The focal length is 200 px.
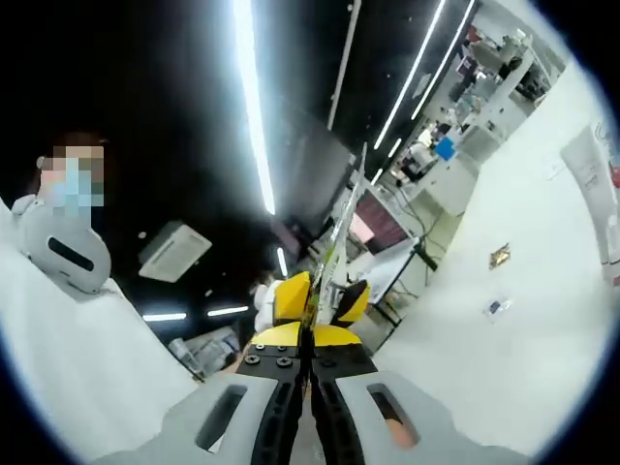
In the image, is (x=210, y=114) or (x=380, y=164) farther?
(x=380, y=164)

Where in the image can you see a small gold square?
(500,256)

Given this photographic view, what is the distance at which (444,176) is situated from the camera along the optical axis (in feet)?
7.177

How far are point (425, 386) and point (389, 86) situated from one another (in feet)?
16.027

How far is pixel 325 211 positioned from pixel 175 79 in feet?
5.472

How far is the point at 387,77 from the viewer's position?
9.845 feet

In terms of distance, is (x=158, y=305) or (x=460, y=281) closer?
(x=460, y=281)

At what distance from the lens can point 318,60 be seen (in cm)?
191.4

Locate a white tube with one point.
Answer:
[591, 165]

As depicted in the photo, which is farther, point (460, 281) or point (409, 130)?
point (409, 130)

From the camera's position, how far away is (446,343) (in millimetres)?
295

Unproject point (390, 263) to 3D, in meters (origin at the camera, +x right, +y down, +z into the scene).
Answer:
(0.299, 0.106, 0.685)

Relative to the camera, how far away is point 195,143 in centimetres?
172.2

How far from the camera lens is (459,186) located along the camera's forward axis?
2051 mm

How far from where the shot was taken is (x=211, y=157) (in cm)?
200.3

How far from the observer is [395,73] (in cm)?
301.1

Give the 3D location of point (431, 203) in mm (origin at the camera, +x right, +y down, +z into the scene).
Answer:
(2159, -507, 3067)

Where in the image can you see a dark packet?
(496, 308)

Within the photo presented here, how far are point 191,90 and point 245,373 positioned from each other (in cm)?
203.7

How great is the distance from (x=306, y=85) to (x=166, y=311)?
4.779 m
